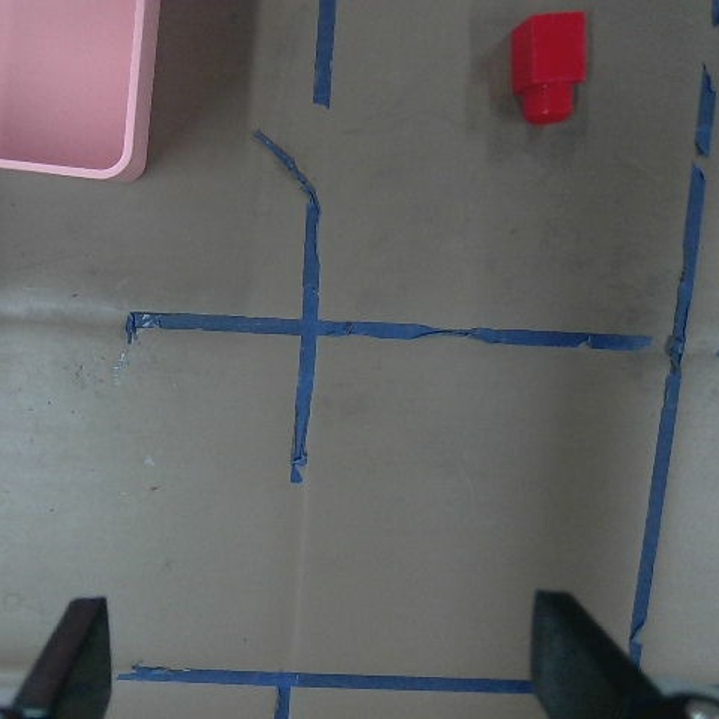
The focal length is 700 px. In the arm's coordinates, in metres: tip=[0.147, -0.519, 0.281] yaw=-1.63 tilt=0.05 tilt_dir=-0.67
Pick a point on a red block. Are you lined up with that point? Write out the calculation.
Red block: pixel (550, 51)
Spot straight below the gripper: (273, 417)
Error right in the image ~ 0.158 m
Error up in the image ~ 0.211 m
Image right, in the arm's axes = (cos(yaw), sin(yaw)) = (cos(-1.63), sin(-1.63)) = (-0.059, -0.998)
Image up, in the arm's axes = (-sin(yaw), cos(yaw)) = (0.998, -0.059)
Move = error right * image right + error up * image up = 0.158 * (-0.059, -0.998) + 0.211 * (0.998, -0.059) = (0.201, -0.170) m
New position = tip + move = (0.147, -0.519) + (0.201, -0.170) = (0.348, -0.689) m
Length of the move = sqrt(0.201**2 + (-0.170)**2) = 0.263 m
Lined up (within 0.02 m)? 0.263 >= 0.02, so no
